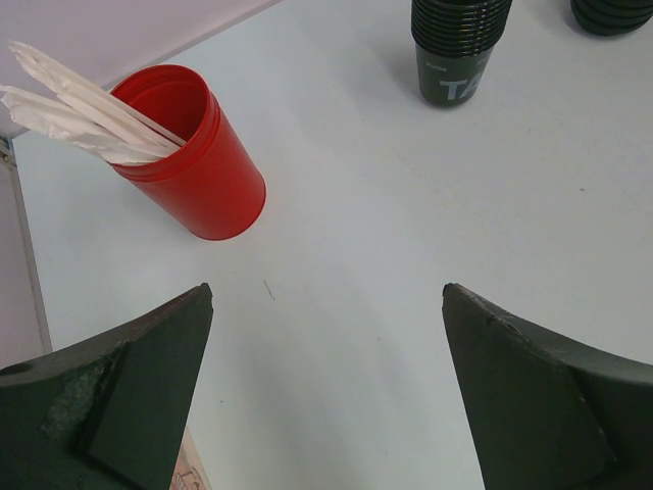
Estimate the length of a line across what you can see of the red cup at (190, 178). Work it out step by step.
Real size ≈ 18.0 cm
Edge pixels: (130, 75), (226, 238)
Size in the image = √((226 - 130)² + (238 - 75)²) = 189 px
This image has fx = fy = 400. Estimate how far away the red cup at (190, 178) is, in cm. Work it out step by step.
Depth = focal length × real size / size in the image = 400 × 18.0 / 189 = 38.1 cm
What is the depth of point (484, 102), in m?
0.463
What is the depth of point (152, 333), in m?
0.100
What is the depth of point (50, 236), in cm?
49.3
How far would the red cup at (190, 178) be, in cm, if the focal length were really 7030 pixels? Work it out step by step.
Depth = focal length × real size / size in the image = 7030 × 18.0 / 189 = 669.5 cm
